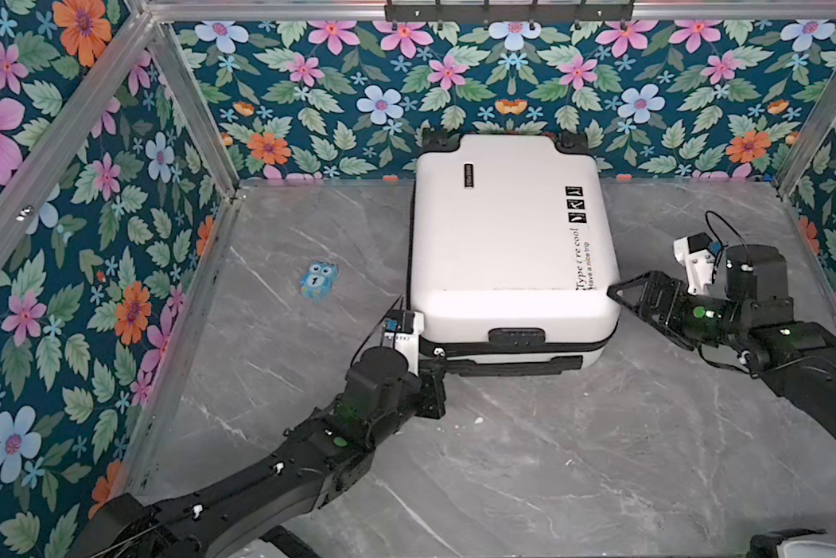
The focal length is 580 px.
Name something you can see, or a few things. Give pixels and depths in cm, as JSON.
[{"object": "small teal owl toy", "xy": [318, 279], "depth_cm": 105.0}, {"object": "black hook rack", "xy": [437, 12], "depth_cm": 92.9}]
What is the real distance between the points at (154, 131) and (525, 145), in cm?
64.3
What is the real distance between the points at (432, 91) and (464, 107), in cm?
7.3
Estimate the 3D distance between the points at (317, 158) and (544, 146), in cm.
50.4
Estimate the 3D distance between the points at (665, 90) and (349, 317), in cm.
71.4
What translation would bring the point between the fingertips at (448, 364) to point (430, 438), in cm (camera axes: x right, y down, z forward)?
-2.8, 11.9, 2.4
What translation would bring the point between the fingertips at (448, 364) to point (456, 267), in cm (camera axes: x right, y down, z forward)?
1.3, -14.5, -2.7
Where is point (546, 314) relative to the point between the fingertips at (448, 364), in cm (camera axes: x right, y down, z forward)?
14.1, -8.1, -4.8
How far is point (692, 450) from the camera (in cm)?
87.4
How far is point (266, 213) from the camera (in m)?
1.185
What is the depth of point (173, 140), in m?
1.069
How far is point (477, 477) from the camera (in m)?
0.856
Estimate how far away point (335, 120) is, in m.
1.136
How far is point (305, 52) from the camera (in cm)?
102.1
